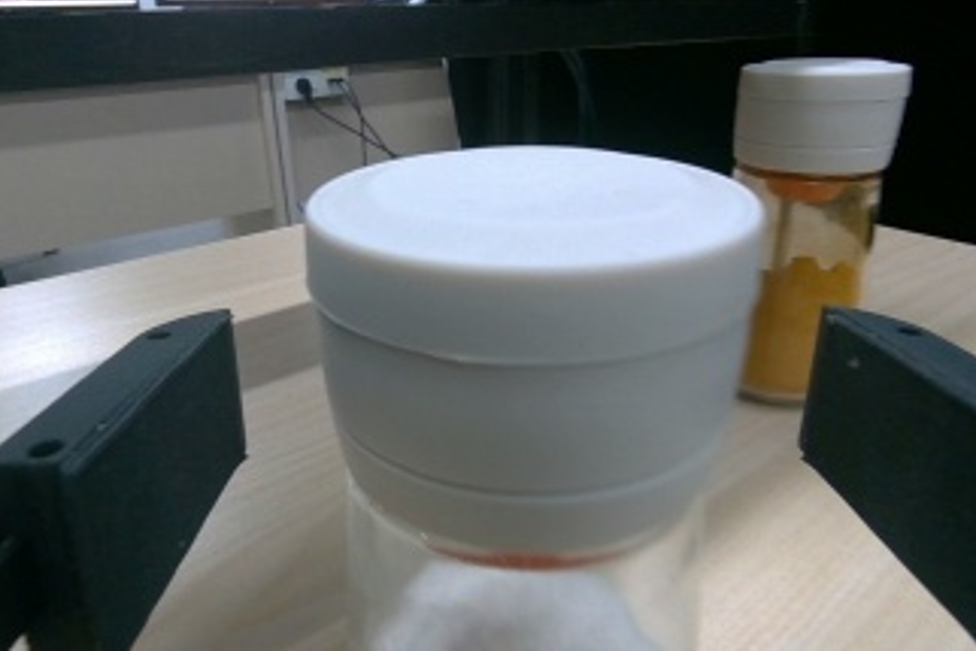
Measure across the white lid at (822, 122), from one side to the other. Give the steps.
True span ≈ 4.4 cm
Opposite edges: (822, 59), (822, 174)
Span in the image = 174 − 59 = 115 px
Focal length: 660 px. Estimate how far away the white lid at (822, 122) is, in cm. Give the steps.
Distance from the camera = focal length × true span / span in the image = 660 × 4.4 / 115 = 25.3 cm
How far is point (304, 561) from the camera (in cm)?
23.5
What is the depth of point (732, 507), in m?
0.258
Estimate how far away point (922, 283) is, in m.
0.460
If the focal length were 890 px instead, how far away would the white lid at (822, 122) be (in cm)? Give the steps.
Distance from the camera = focal length × true span / span in the image = 890 × 4.4 / 115 = 34.1 cm
